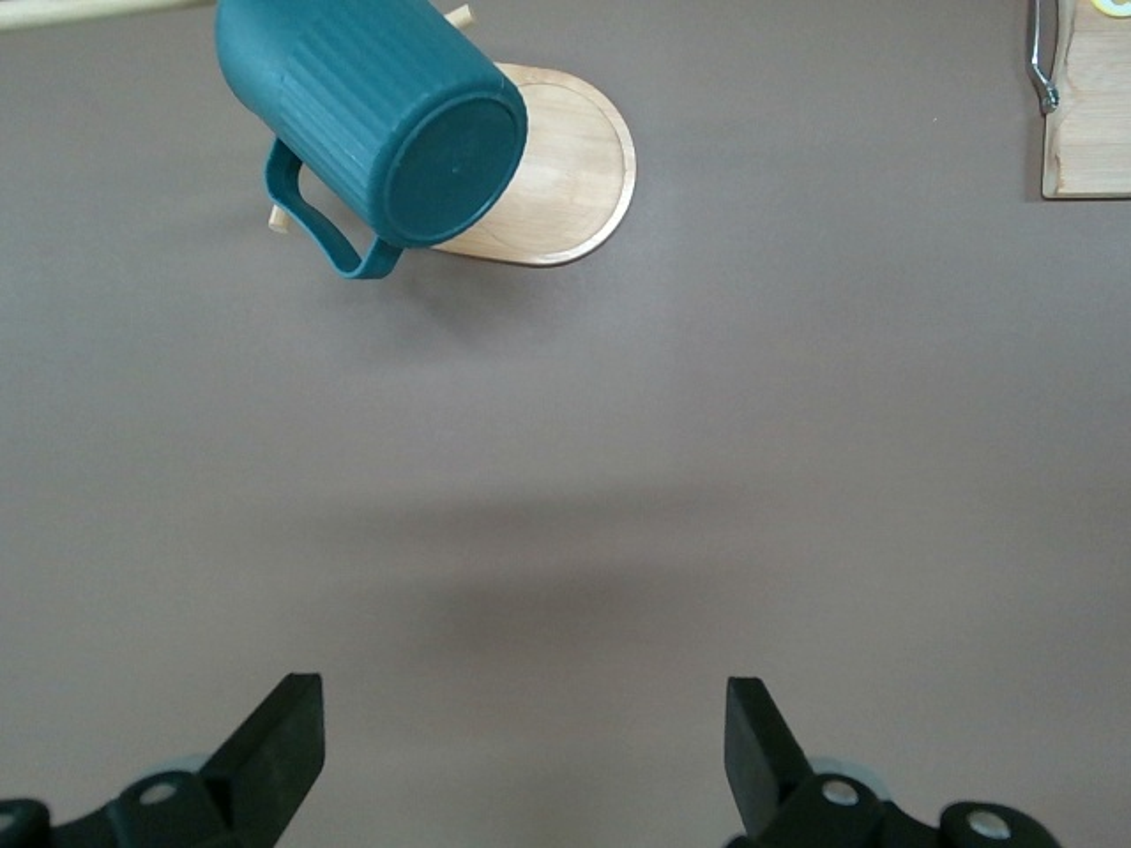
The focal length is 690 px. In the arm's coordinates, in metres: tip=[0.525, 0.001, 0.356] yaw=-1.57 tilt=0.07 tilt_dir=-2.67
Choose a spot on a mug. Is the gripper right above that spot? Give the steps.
Mug: at (375, 96)
Going straight down, the gripper lands at: (542, 442)
Error right in the picture ≈ -0.049 m
Error up in the picture ≈ 0.165 m
Picture right, in the arm's axes = (cos(yaw), sin(yaw)) = (cos(-1.57), sin(-1.57)) = (0.001, -1.000)
Picture up, in the arm's axes = (-sin(yaw), cos(yaw)) = (1.000, 0.001)
Move = error right · picture right + error up · picture up = -0.049 · (0.001, -1.000) + 0.165 · (1.000, 0.001) = (0.165, 0.049) m
Target = tip + move = (0.525, 0.001) + (0.165, 0.049) = (0.690, 0.050) m
Length of the move = √(0.165² + 0.049²) = 0.172 m
Lined up (within 0.02 m)? 0.172 ≥ 0.02, so no
